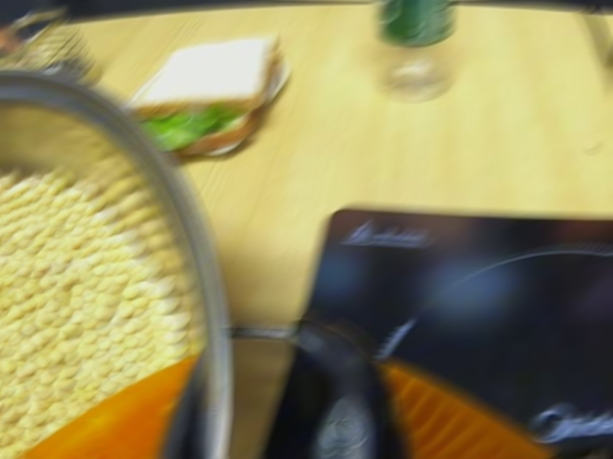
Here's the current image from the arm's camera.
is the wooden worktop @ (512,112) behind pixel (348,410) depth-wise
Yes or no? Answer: yes
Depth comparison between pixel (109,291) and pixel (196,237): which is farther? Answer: My answer is pixel (109,291).
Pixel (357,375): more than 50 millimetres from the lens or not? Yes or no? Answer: yes
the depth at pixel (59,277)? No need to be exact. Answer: 197 millimetres from the camera.
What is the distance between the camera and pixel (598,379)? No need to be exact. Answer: Close to 181 millimetres.
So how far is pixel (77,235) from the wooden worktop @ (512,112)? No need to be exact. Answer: It's about 339 millimetres.
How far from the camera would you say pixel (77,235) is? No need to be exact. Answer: I'd say 205 millimetres.
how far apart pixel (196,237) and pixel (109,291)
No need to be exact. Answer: Somewhere around 91 millimetres.
